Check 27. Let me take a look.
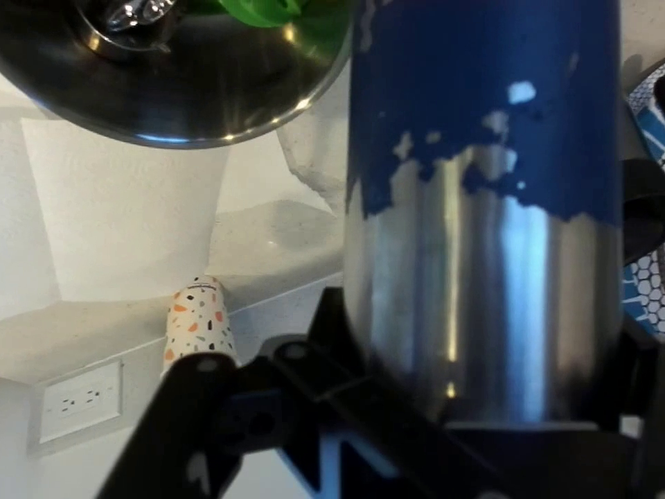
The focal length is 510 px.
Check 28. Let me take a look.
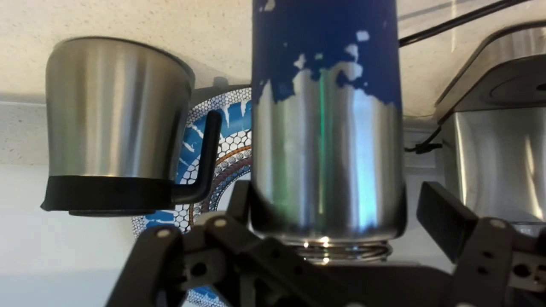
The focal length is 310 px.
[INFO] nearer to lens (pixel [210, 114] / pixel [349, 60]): Pixel [349, 60].
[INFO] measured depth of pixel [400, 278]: 9 cm.
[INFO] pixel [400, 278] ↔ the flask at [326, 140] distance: 6 cm.
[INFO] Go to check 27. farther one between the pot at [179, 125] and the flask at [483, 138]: The pot.
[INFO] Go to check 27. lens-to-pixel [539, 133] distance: 11 cm.
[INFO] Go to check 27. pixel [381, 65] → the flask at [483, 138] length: 3 cm.
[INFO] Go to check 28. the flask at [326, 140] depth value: 13 cm.
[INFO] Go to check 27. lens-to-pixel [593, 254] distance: 11 cm.
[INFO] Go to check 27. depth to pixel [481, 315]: 11 cm.
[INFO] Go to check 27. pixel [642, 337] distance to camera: 12 cm.
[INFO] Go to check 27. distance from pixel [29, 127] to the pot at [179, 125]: 11 cm.
